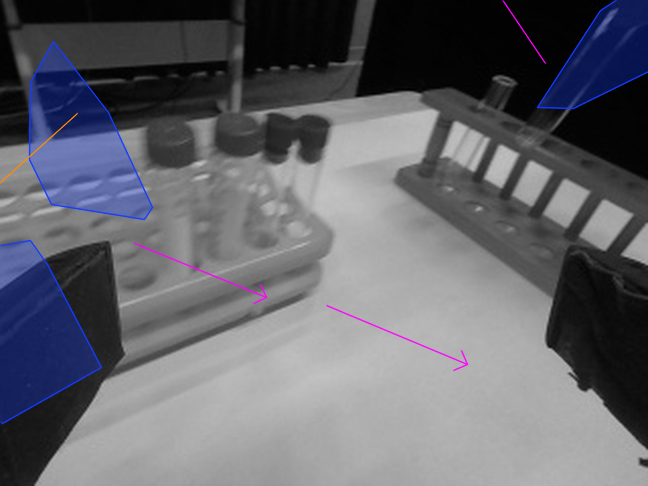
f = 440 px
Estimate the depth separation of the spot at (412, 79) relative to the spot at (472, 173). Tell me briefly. Approximately 1.007 meters.
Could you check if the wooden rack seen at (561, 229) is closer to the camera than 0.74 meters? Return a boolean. True
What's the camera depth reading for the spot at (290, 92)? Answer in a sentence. It's about 2.212 meters away.
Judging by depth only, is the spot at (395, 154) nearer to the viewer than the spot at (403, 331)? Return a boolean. False
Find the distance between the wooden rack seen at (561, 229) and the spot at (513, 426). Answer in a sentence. My estimate is 0.189 meters.
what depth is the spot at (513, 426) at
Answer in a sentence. It's 0.230 meters away.
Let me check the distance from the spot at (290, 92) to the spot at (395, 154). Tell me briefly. Around 1.899 meters, point to point.
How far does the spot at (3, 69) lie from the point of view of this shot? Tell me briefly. 1.677 meters from the camera.
